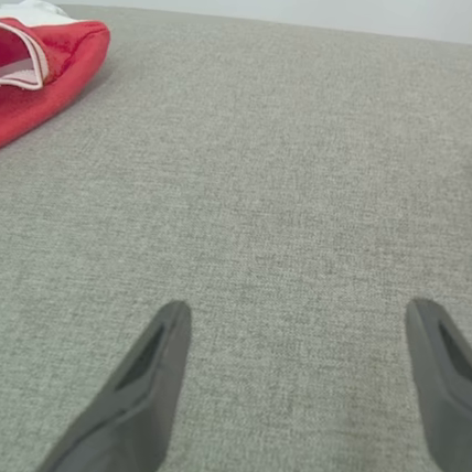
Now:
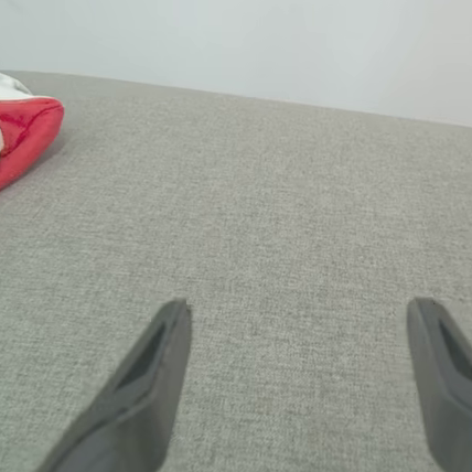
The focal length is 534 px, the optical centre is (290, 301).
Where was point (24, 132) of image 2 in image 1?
[70, 58]
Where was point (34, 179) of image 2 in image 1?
[81, 109]
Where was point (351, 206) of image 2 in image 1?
[428, 135]
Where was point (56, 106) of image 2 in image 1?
[102, 29]
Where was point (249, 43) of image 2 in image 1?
out of view
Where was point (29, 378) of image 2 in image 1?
[85, 319]
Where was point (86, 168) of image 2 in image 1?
[136, 97]
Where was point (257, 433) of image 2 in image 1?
[338, 382]
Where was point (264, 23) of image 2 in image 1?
out of view
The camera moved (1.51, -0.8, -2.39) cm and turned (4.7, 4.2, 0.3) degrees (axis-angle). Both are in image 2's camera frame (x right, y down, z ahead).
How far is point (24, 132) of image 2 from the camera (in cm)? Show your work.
Match in image 1: (70, 58)
Lens distortion: small
Corrected for the turn = (70, 58) rotated by (-4.7, -4.2, -0.3) degrees = (30, 103)
Shift in y = 103 - 132 = -29 px
Pixels from centre = 103 - 301 = -198 px
Depth = (focal length * move down - pixels from centre * move ahead) / shift = (534 * (-0.8) - (-198) * (-2.39)) / (-29) = (-427.2 - 473.22) / (-29) = -900.42 / (-29) = 31.0 cm
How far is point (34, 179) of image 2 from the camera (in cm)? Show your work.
Match in image 1: (81, 109)
Lens distortion: small
Corrected for the turn = (81, 109) rotated by (-4.7, -4.2, -0.3) degrees = (40, 153)
Shift in y = 153 - 179 = -26 px
Pixels from centre = 153 - 301 = -148 px
Depth = (focal length * move down - pixels from centre * move ahead) / shift = (534 * (-0.8) - (-148) * (-2.39)) / (-26) = (-427.2 - 353.72) / (-26) = -780.92 / (-26) = 30.0 cm
